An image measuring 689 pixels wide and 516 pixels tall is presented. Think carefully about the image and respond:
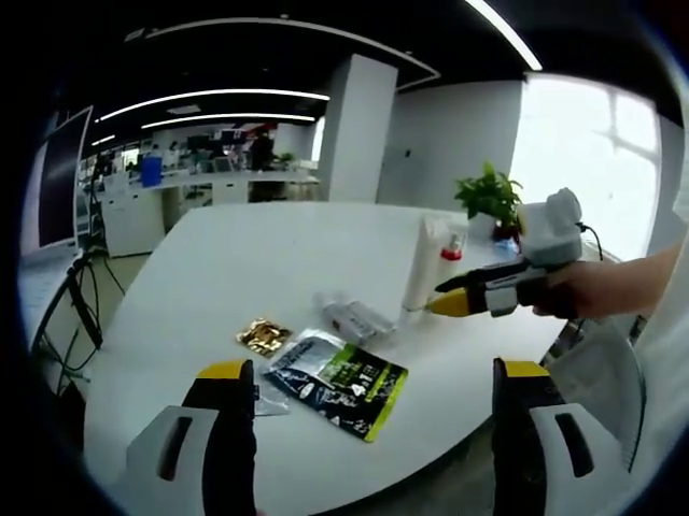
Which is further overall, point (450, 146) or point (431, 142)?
point (431, 142)

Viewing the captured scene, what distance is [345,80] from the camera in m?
2.137

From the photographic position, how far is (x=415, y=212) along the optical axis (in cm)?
133.4

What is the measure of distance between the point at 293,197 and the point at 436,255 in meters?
3.376

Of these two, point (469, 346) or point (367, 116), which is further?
point (367, 116)

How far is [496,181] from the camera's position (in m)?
0.942

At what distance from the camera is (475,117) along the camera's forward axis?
7.106 feet

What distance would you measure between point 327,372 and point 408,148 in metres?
3.515

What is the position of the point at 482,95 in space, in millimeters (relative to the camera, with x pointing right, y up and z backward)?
(1440, 2129, -1979)

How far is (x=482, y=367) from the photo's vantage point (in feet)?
0.964

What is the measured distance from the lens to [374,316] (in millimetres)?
342

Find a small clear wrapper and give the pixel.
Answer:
(263, 401)

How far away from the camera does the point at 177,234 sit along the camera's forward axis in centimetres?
55.4

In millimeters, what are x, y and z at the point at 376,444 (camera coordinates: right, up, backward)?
(9, -184, -181)

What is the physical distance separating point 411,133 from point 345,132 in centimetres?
117.7

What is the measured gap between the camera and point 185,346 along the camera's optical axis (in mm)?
231

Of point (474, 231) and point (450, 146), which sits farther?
point (450, 146)

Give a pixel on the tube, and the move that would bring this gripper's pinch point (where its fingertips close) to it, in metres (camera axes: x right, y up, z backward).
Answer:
(419, 267), offset (0.078, 0.048, -0.203)

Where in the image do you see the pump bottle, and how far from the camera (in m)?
(450, 259), 0.343 m

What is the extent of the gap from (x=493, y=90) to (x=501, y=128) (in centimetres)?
55.9

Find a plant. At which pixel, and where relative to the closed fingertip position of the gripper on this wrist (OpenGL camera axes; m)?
(490, 195), offset (0.589, 0.387, -0.818)
